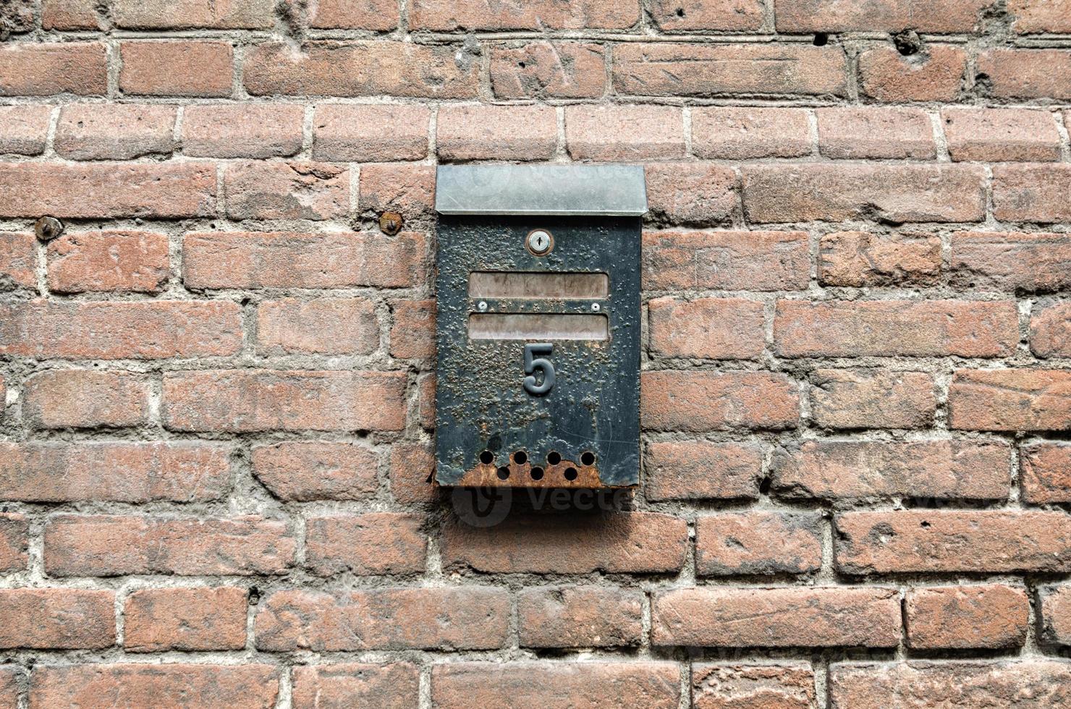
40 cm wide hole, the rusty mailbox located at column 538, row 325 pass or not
Yes
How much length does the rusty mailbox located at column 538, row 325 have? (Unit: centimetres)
26.8
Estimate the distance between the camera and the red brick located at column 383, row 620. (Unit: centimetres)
102.3
